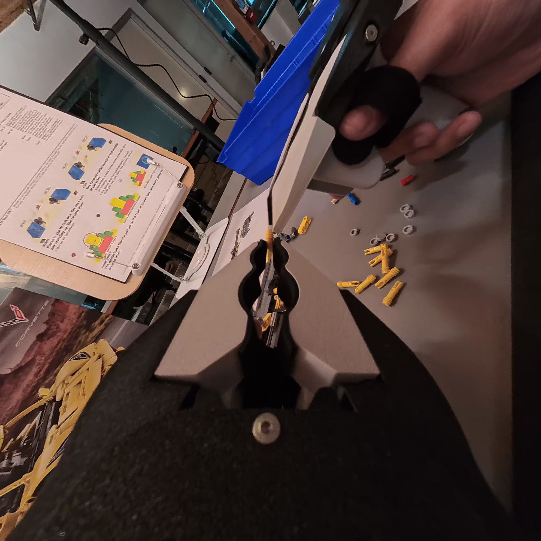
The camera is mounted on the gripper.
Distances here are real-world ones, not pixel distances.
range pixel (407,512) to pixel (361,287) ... 0.16 metres
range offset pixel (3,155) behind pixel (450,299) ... 0.29 metres
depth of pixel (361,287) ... 0.19 metres
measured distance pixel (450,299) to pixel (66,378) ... 0.49 metres
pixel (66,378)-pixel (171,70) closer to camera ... Pixel (66,378)
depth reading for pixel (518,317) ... 0.11 metres
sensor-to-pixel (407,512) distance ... 0.04 metres
